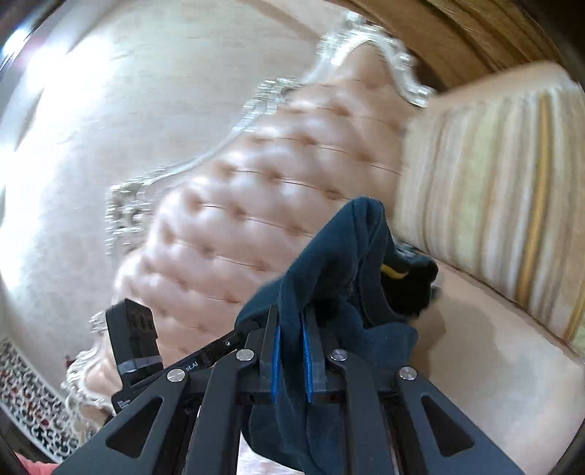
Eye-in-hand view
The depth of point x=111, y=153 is 65.6 centimetres.
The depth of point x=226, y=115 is 67.0 centimetres.
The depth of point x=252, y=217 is 53.8 centimetres.
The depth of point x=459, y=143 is 24.0 centimetres.
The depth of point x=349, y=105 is 46.1 centimetres.
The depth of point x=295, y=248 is 53.9 centimetres.
